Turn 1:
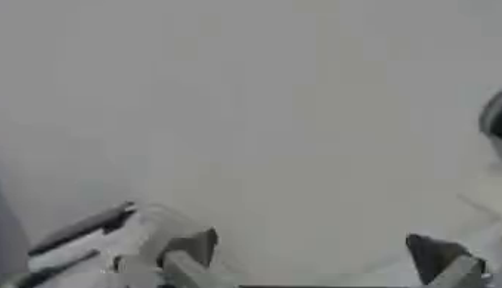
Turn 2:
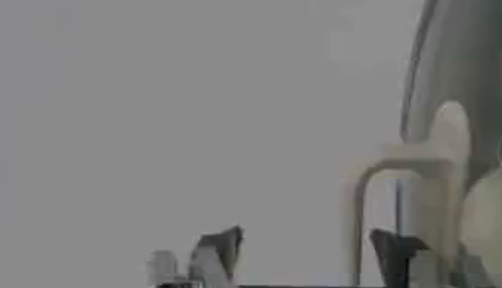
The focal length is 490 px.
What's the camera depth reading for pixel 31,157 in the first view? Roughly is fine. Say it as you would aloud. Thirty-two inches.
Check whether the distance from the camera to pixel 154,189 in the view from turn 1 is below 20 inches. No.
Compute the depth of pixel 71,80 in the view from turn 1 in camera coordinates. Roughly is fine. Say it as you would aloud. Thirty inches.
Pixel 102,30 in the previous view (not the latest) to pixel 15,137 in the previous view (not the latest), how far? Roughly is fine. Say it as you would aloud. Nine inches.
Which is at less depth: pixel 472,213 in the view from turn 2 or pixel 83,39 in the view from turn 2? Pixel 472,213 in the view from turn 2.
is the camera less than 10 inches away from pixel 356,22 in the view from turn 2 No.
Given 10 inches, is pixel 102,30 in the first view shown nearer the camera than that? No.
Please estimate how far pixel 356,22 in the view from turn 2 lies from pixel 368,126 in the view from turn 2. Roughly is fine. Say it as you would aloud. Four inches.
